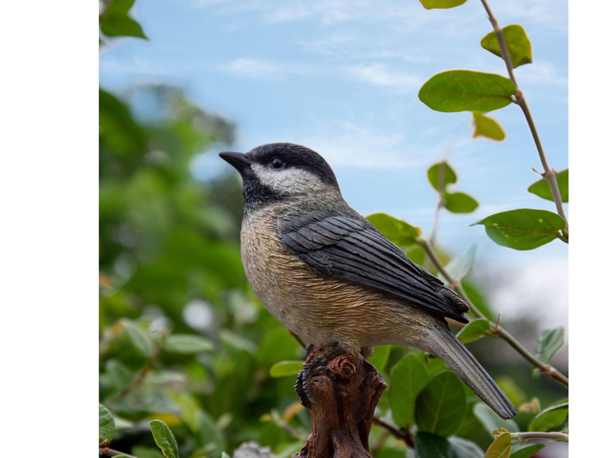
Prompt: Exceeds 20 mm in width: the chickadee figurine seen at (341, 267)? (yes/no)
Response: yes

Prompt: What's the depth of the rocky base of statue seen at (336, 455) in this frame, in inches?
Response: 12.4 in

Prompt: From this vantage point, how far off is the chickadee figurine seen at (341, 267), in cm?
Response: 31.8 cm

